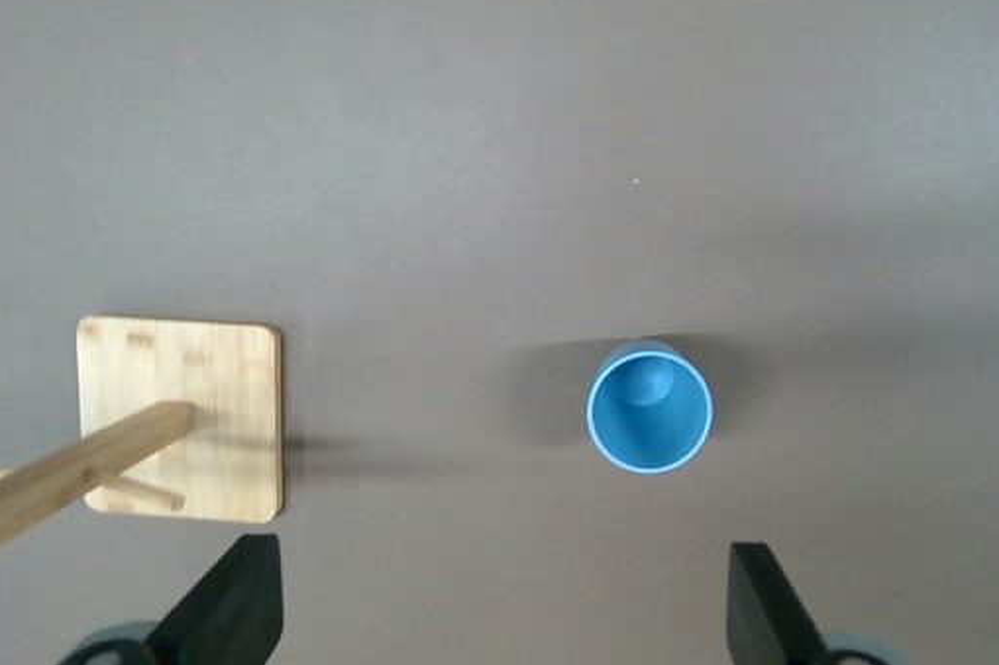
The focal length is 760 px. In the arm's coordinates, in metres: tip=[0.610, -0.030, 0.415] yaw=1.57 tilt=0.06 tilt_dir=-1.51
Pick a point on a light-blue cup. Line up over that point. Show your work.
Light-blue cup: at (650, 405)
Going straight down, the gripper lands at: (573, 327)
Gap right in the picture ≈ 0.058 m
Gap up in the picture ≈ -0.059 m
Picture right, in the arm's axes = (cos(yaw), sin(yaw)) = (cos(1.57), sin(1.57)) = (0.001, 1.000)
Picture up, in the arm's axes = (-sin(yaw), cos(yaw)) = (-1.000, 0.001)
Move = gap right · picture right + gap up · picture up = 0.058 · (0.001, 1.000) + (-0.059) · (-1.000, 0.001) = (0.059, 0.058) m
Target = tip + move = (0.610, -0.030) + (0.059, 0.058) = (0.669, 0.028) m
Length of the move = √(0.059² + 0.058²) = 0.083 m
Lined up to begin with (within 0.02 m)? 0.083 ≥ 0.02, so no
